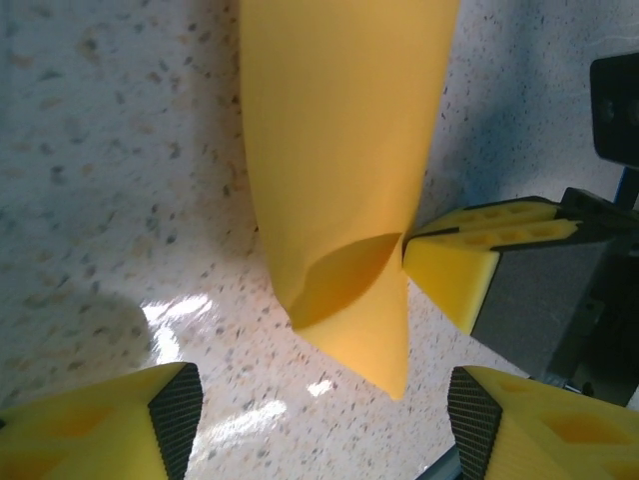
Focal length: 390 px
> Depth to the surface at 362,58, please. Use m. Use a full sentence.
The estimated depth of the surface at 362,58 from the camera is 0.116 m.
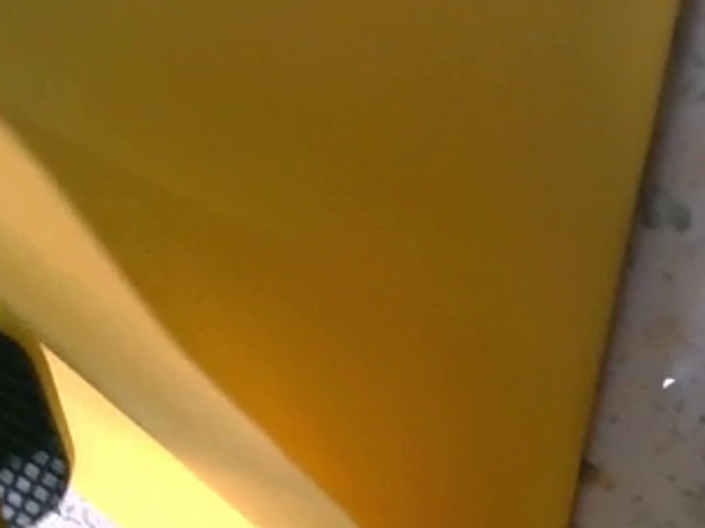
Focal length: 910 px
> Depth to the surface at 461,359, please. Use m. Use a full sentence.
The estimated depth of the surface at 461,359 from the camera is 0.062 m.
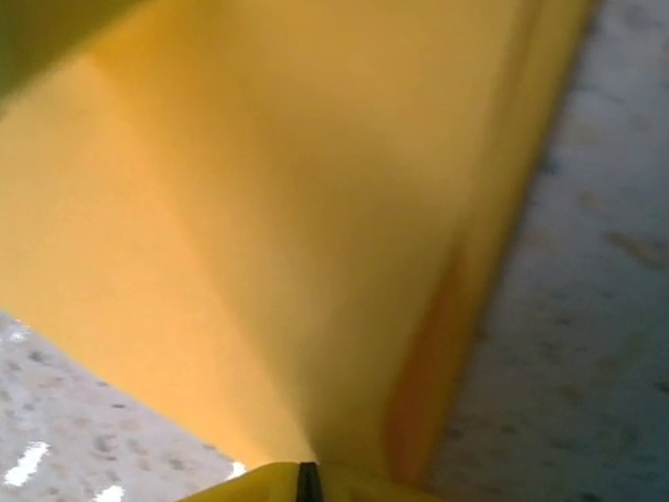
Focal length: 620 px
> Depth to the surface at 547,353, please. Use m. Use a full sentence.
The estimated depth of the surface at 547,353 from the camera is 0.070 m.
